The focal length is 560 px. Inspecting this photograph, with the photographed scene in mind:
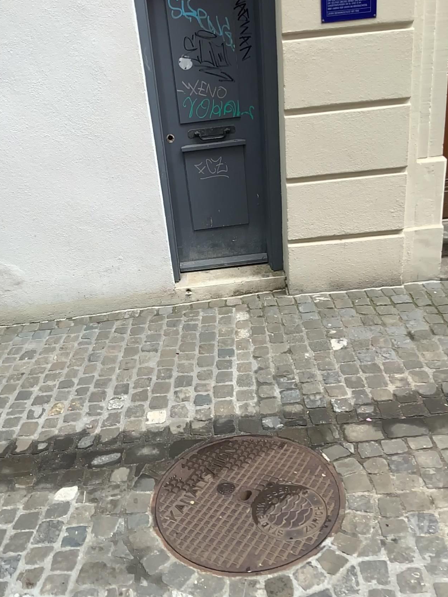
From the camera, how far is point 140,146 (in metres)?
3.13

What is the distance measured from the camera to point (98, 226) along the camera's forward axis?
333cm

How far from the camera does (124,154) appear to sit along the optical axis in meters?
3.15

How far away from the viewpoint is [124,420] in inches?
104

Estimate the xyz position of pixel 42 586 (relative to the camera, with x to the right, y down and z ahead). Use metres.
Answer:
(-0.59, 0.93, 1.85)

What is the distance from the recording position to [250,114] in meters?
3.32

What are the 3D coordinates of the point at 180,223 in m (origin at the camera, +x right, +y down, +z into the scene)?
(-0.28, -0.48, 3.60)

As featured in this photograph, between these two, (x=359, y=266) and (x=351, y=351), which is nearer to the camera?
(x=351, y=351)

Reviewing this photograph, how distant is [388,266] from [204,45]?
1.70 metres

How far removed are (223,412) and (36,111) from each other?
1.91m

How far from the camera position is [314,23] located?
284cm

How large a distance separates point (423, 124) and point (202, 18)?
4.49 feet

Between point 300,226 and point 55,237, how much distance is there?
147 cm

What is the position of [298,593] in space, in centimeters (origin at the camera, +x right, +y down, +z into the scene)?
(22, 89, 173)

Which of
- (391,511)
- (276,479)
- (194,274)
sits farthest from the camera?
(194,274)

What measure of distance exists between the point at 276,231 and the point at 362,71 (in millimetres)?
1101

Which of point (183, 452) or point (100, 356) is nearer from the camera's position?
point (183, 452)

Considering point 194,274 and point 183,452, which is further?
point 194,274

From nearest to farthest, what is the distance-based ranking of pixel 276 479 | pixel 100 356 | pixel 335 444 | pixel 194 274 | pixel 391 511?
pixel 391 511 < pixel 276 479 < pixel 335 444 < pixel 100 356 < pixel 194 274

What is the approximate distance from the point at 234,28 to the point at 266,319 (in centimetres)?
165

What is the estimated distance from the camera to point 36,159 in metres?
3.15

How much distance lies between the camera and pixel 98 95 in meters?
3.01

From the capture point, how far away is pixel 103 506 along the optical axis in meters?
2.15
